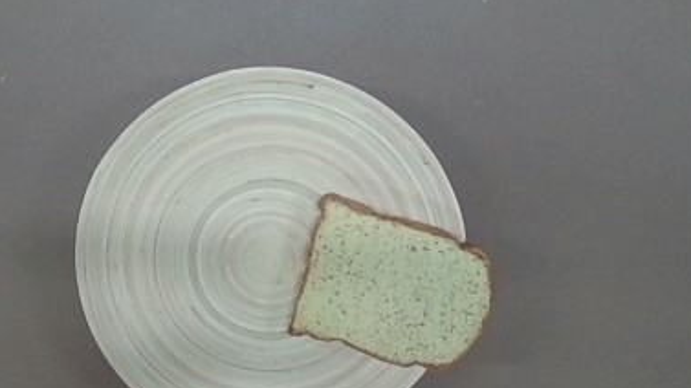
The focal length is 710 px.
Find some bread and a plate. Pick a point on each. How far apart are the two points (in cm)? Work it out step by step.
Bread: pixel (391, 282), depth: about 54.0 cm
Plate: pixel (193, 271), depth: about 57.6 cm
Gap across the image: about 15.3 cm
Depth gap = 57.6 - 54.0 = 3.6 cm
Straight-line distance = sqrt(gap across the image^2 + depth gap^2) = sqrt(15.3^2 + 3.6^2) = 15.7 cm
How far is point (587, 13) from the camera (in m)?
0.533
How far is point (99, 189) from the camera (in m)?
0.535
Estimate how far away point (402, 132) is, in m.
0.518
